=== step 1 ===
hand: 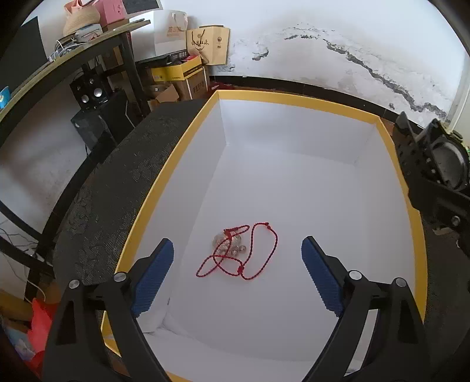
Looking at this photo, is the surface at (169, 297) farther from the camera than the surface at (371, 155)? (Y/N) N.
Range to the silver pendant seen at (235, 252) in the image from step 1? 0.201 meters.
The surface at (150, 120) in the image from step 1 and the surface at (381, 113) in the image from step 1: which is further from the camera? The surface at (381, 113) in the image from step 1.
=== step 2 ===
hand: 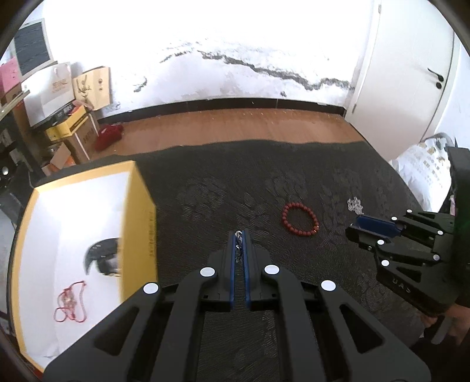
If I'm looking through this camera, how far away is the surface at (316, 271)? 0.233 meters.
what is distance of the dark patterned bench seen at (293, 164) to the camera 0.376 meters.
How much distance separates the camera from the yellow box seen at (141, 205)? 0.219 meters.
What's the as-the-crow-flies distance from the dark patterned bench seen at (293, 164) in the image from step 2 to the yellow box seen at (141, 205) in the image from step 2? 0.309 meters.
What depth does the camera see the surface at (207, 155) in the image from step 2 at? 0.383 meters.
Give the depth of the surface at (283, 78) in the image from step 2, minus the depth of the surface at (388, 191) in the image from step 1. 1.127 meters.
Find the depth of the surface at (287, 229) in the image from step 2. 0.277 meters.
